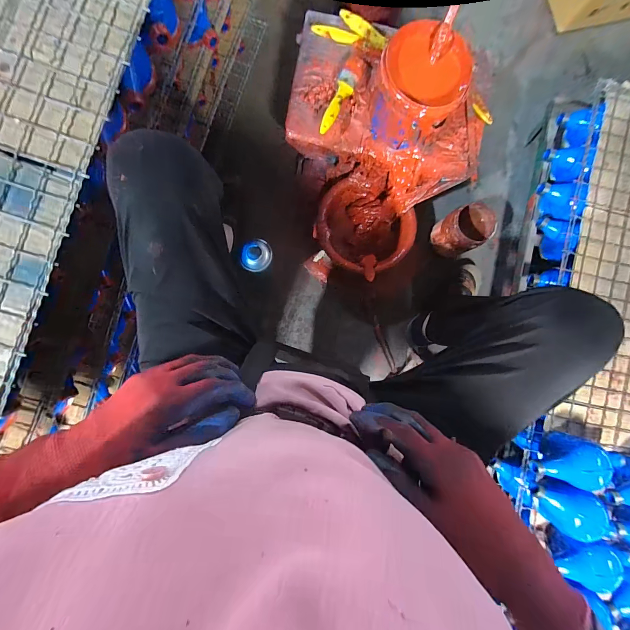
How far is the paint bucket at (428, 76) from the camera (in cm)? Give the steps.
Edge pixels: (415, 20), (415, 144)
Real size ≈ 22.0 cm
Size in the image = 144 − 20 = 124 px
Focal length ≈ 310 px
Distance = focal length × real size / size in the image = 310 × 22.0 / 124 = 55.0 cm
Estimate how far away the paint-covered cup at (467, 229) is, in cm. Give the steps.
Edge pixels: (431, 245), (495, 214)
Real size ≈ 16.9 cm
Size in the image = √((495 − 431)² + (245 − 214)²) = 71 px
Distance = focal length × real size / size in the image = 310 × 16.9 / 71 = 73.8 cm
